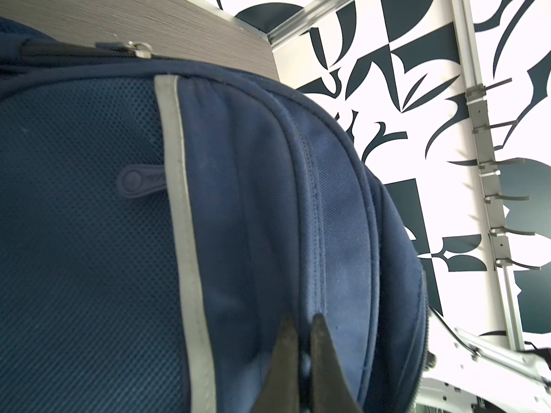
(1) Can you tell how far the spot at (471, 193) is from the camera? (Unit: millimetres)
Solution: That's 522 millimetres.
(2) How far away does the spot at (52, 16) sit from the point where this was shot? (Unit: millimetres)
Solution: It's about 287 millimetres away.
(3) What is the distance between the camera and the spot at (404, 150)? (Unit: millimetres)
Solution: Approximately 584 millimetres.
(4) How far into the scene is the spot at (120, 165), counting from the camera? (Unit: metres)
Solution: Approximately 0.10 metres.
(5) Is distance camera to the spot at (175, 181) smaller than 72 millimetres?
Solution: no
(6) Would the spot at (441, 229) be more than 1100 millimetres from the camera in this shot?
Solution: no
